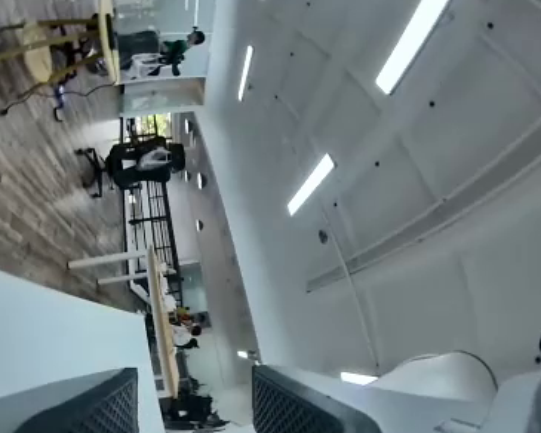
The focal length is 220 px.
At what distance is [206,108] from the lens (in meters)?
5.533

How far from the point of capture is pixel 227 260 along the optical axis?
464.6cm

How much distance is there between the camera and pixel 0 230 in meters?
0.574

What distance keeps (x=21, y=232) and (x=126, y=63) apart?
170.3cm

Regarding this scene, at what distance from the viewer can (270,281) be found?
4128 millimetres

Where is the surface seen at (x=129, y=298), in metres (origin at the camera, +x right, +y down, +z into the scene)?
(-2.283, 1.339, 3.022)

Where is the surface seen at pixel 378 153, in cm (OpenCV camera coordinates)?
(139.4, -81.4, 297.6)

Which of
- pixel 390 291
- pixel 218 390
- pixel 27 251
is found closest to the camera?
pixel 27 251

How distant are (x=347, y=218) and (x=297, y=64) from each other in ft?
9.995

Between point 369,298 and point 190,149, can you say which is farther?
point 190,149

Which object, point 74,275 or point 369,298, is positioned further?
point 369,298

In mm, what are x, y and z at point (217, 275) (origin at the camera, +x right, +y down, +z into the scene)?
(-1061, 1199, 4427)

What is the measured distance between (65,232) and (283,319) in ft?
12.009

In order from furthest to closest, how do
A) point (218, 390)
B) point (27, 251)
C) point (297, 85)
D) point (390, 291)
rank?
1. point (297, 85)
2. point (218, 390)
3. point (390, 291)
4. point (27, 251)

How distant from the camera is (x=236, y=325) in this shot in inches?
161.50

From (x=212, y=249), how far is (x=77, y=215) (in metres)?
3.184

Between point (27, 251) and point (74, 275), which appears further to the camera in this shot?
point (74, 275)

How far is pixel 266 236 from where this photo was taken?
14.839 feet

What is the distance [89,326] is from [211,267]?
14.712ft

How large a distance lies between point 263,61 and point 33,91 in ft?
16.011

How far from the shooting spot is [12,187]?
0.715m

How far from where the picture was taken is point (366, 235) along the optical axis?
321.1 cm

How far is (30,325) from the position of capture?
0.089 m
